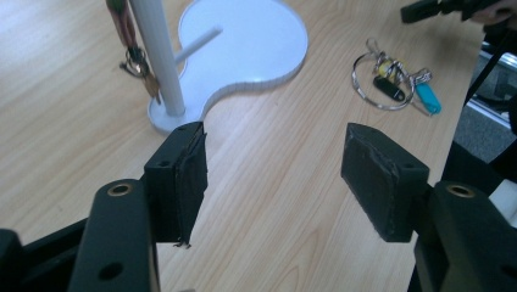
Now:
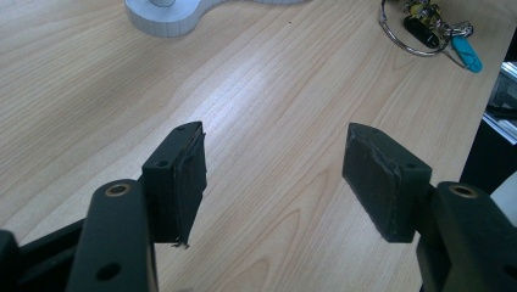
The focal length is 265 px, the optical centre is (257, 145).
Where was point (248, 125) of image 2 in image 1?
[252, 202]
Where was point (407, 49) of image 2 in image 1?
[378, 106]
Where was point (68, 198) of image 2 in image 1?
hidden
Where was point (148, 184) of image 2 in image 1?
on the gripper
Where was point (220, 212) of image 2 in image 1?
[239, 277]
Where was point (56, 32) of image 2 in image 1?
[103, 149]
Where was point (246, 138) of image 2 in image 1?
[252, 213]
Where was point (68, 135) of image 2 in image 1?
hidden
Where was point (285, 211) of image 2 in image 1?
[288, 269]
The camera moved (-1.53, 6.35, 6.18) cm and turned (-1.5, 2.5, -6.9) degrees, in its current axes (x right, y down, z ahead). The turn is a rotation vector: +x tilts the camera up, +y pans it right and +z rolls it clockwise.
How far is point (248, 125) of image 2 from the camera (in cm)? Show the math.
Same point in image 1: (252, 202)
Lens distortion: small
With the camera's turn undone = (252, 202) rotated by (1.5, -2.5, 6.9) degrees = (234, 193)
Shift in y = 193 - 125 = 68 px
Pixels from centre = 193 - 145 = 48 px
Depth = (focal length * move down - pixels from centre * move ahead) / shift = (265 * 6.35 - 48 * 6.18) / 68 = (1682.75 - 296.64) / 68 = 1386.11 / 68 = 20.4 cm
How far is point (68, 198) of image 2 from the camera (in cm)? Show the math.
Same point in image 1: hidden, so can't triangulate
Depth by eye ~ 15.5 cm
